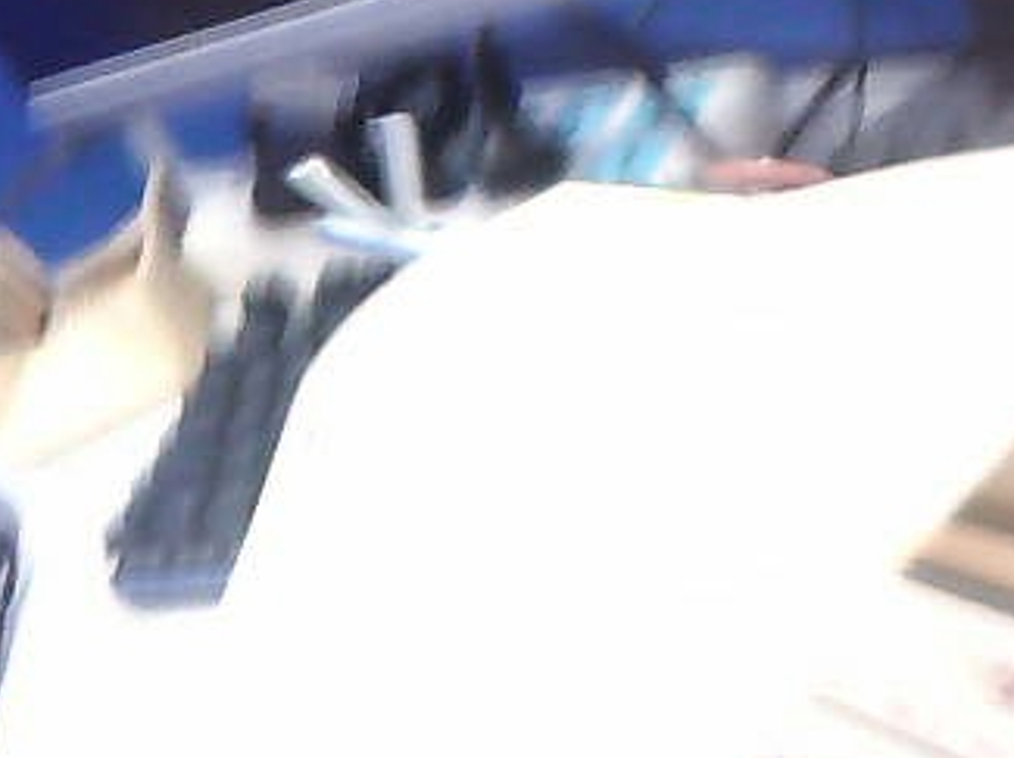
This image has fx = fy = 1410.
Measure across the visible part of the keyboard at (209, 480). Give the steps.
Actual span ≈ 13.1 cm
Opposite edges: (144, 603), (312, 289)
Span in pixels = √((312 - 144)² + (603 - 289)²) = 356 px
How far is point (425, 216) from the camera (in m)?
0.558
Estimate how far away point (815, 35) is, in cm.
54.8
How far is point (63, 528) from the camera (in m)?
0.553
